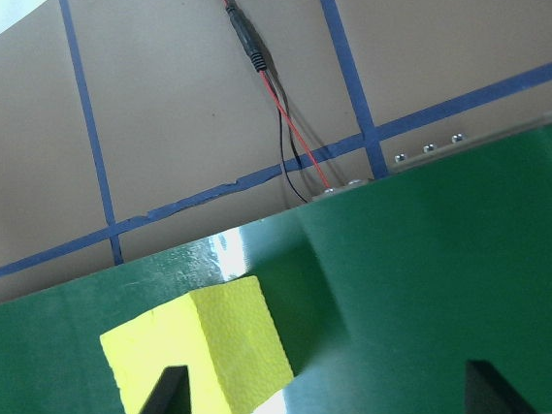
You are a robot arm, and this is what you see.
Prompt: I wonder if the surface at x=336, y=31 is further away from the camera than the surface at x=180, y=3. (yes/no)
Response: No

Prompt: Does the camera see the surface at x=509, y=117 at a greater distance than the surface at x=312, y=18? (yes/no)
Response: No

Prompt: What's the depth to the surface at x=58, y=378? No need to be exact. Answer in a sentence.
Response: Relative to the camera, the surface at x=58, y=378 sits at a depth of 0.31m.

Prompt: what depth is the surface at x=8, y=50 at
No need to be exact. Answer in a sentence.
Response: Looking through the camera, the surface at x=8, y=50 is about 0.47m away.

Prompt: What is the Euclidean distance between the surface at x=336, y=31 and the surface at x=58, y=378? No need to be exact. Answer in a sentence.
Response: The surface at x=58, y=378 lies at a distance from the surface at x=336, y=31 of about 0.30m.

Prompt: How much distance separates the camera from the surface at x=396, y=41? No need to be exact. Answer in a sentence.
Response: Seen from the camera, the surface at x=396, y=41 lies at a depth of 0.29m.

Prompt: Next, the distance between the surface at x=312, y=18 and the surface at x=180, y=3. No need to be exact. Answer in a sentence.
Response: The segment joining the surface at x=312, y=18 and the surface at x=180, y=3 has a length of 0.12m.

